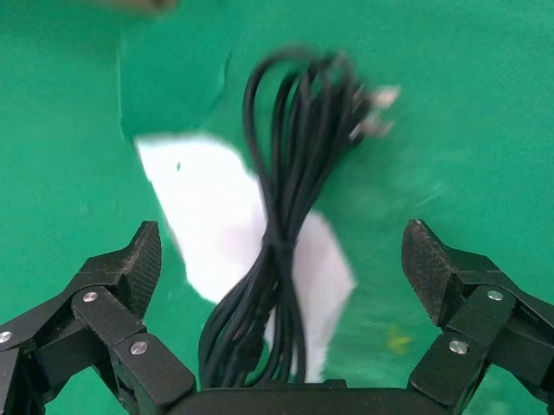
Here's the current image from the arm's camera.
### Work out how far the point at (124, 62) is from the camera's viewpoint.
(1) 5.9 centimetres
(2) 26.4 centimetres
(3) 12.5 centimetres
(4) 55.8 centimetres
2

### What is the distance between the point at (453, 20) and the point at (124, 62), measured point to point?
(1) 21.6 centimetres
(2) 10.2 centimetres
1

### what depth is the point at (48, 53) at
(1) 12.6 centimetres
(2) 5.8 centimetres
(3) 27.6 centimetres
3

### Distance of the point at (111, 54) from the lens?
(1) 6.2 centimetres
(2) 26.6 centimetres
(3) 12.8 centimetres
2

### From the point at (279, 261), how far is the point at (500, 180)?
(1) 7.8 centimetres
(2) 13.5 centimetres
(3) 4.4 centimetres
2

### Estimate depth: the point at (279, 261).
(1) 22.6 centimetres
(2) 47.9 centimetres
1

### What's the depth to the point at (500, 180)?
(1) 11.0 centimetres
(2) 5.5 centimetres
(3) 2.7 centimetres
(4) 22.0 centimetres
4

